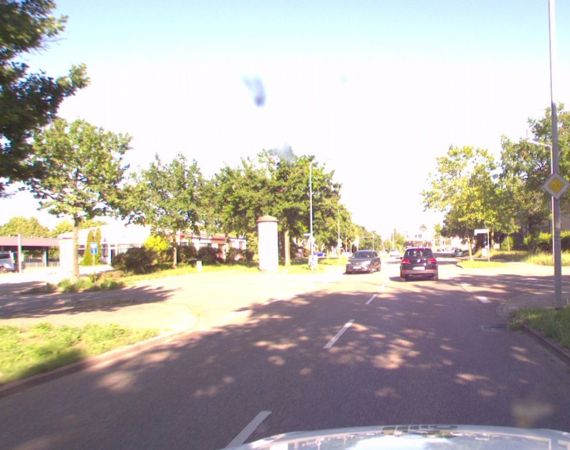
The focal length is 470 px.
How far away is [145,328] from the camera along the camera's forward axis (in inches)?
457

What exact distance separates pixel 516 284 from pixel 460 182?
973 inches

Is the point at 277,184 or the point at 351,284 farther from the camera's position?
the point at 277,184

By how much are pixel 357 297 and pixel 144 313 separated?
6292 millimetres

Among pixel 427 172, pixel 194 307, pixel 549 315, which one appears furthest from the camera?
pixel 427 172

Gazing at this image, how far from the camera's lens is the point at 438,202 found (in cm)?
4006

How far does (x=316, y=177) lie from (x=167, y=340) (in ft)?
102

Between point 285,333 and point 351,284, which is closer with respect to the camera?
point 285,333

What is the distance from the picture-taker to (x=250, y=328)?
415 inches

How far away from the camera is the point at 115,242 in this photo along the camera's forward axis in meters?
69.8

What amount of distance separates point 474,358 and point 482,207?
33.4 meters

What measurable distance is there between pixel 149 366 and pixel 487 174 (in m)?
35.1

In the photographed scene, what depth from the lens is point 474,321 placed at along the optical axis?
9.18 m

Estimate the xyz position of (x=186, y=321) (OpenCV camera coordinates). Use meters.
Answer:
(-2.31, 2.45, 12.94)

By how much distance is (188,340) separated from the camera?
959 centimetres

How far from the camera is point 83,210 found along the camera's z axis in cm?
3011

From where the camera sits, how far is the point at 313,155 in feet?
145

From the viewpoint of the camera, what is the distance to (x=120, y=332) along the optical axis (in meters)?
10.0

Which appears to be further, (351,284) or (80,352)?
(351,284)

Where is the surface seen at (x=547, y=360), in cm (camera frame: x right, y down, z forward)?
(357, 185, 566)

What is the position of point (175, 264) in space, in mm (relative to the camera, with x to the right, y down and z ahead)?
(-8255, 3274, 41869)

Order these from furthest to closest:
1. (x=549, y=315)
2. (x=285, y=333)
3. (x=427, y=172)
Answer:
1. (x=427, y=172)
2. (x=285, y=333)
3. (x=549, y=315)

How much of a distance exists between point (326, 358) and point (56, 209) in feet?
87.4
